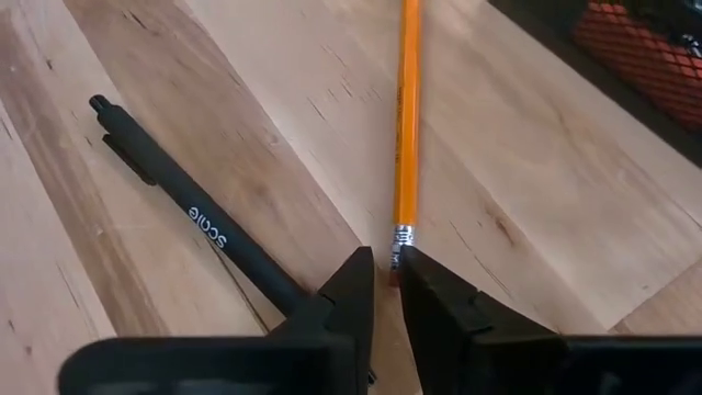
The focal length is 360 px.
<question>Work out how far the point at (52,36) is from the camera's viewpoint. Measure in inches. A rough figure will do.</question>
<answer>5 inches.</answer>
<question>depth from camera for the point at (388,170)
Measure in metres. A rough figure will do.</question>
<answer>0.11 metres.</answer>
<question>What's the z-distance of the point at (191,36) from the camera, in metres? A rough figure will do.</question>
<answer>0.13 metres.</answer>
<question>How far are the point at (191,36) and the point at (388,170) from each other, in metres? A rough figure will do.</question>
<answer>0.09 metres.</answer>
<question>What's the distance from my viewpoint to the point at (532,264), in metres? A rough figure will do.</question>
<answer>0.10 metres.</answer>
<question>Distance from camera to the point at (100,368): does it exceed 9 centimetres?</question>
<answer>No.</answer>
